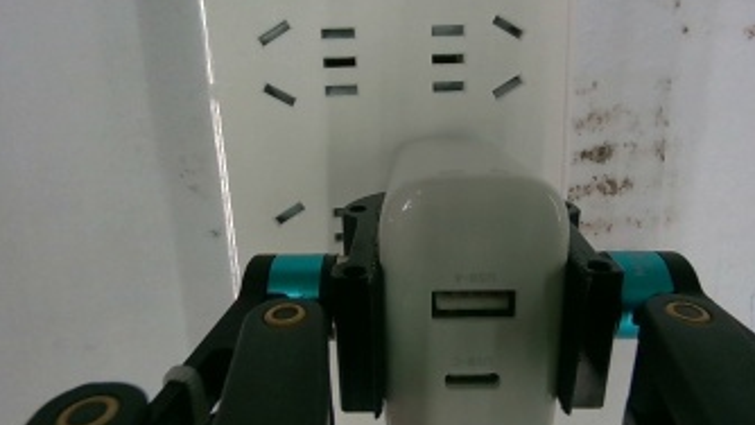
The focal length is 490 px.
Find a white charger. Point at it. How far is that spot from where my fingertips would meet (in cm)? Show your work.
Where the fingertips would meet: pixel (442, 233), depth ≈ 11.2 cm
White charger: pixel (473, 231), depth ≈ 7.7 cm
Forward = object depth − fingertip depth = 7.7 − 11.2 = -3.5 cm
Right of the fingertips ≈ 0.2 cm
Down from the fingertips ≈ -0.2 cm
Distance = √(forward² + right² + down²) = √((-3.5)² + 0.2² + (-0.2)²) = 3.5 cm
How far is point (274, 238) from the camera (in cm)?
12.2
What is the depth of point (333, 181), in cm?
12.0
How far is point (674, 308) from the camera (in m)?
0.072
